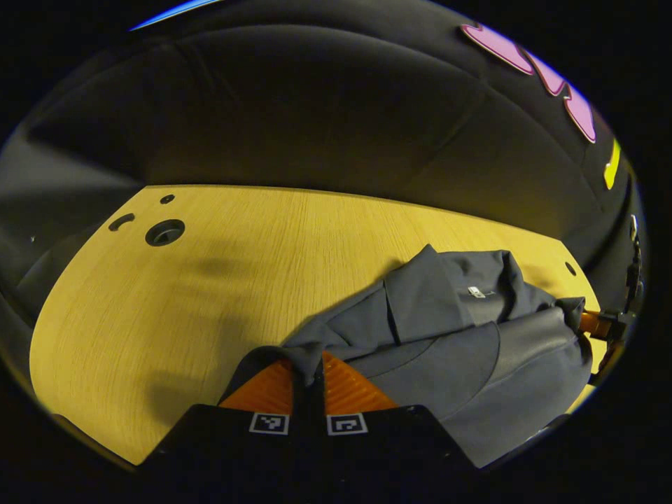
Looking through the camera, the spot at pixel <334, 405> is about 7.7 centimeters away.
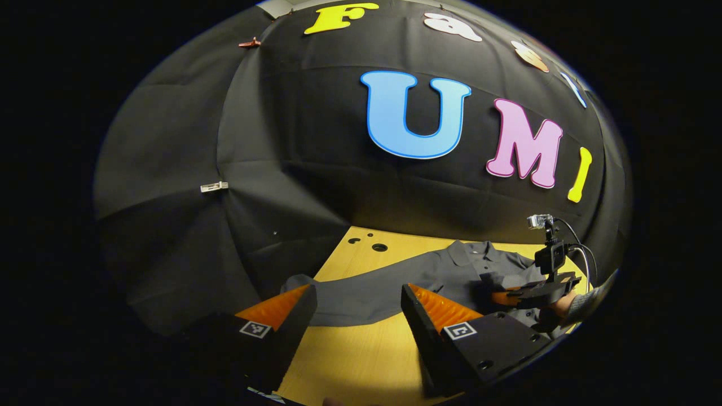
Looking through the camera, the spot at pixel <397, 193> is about 59.7 centimeters away.
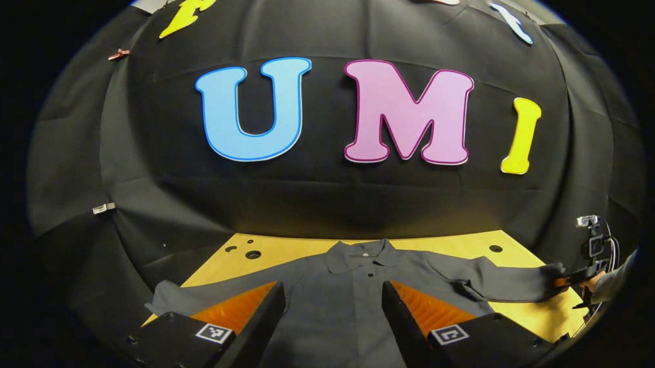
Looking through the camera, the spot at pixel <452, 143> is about 50.0 centimeters away.
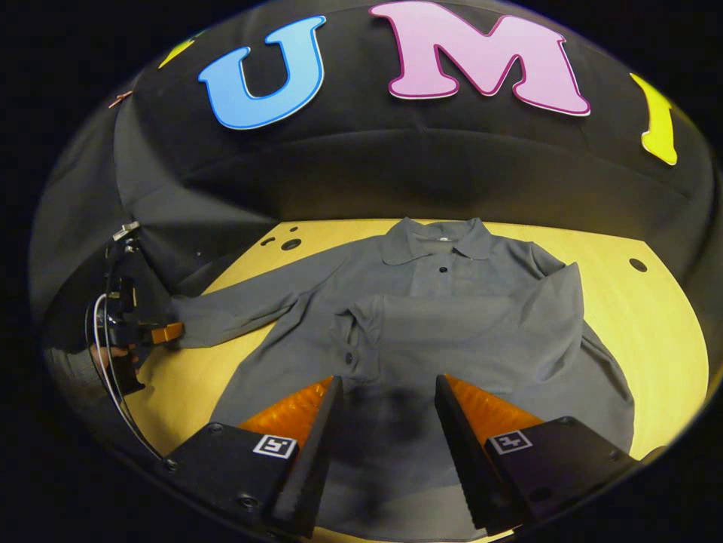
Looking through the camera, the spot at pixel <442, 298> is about 34.2 centimeters away.
